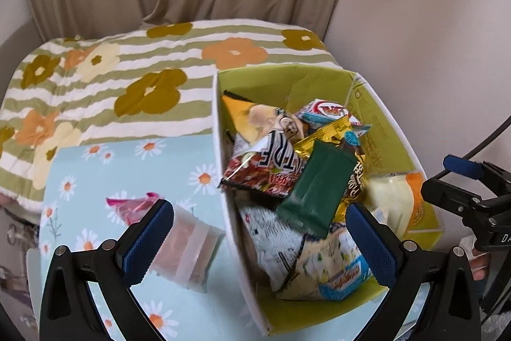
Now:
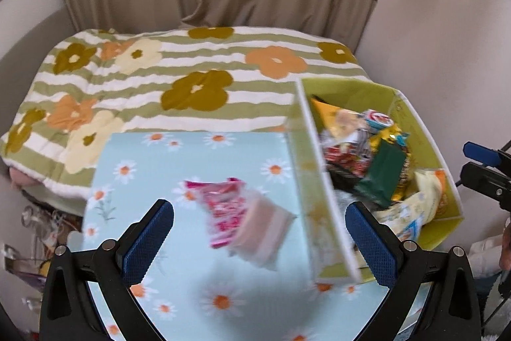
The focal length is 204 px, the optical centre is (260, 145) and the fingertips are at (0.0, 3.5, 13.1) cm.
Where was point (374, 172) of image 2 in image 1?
[302, 189]
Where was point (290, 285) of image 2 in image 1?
[222, 308]
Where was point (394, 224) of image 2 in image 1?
[326, 265]
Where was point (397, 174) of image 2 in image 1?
[342, 186]
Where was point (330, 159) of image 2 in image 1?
[228, 176]
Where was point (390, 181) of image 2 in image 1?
[328, 199]
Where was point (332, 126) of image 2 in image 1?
[244, 128]
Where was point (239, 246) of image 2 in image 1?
[157, 267]
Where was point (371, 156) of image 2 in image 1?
[298, 165]
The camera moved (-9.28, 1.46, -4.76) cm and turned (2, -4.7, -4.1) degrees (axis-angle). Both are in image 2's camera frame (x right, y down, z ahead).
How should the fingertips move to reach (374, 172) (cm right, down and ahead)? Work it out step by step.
Same point in image 1: (302, 189)
Lens distortion: too large to triangulate
Depth ≈ 22.1 cm
Right of the camera ≈ 14.1 cm
Down from the camera ≈ 3.4 cm
Offset = (right, down, depth) − fingertips = (14.1, 3.4, 22.1) − (0.0, 3.5, 13.1) = (14.1, -0.1, 9.0) cm
Between the fingers? no
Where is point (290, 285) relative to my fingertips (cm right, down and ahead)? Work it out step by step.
Same point in image 1: (222, 308)
Lens distortion: too large to triangulate
Depth ≈ 24.7 cm
Right of the camera ≈ 4.4 cm
Down from the camera ≈ 20.8 cm
Offset = (right, down, depth) − fingertips = (4.4, 20.8, 24.7) − (0.0, 3.5, 13.1) = (4.4, 17.3, 11.6) cm
Between the fingers? no
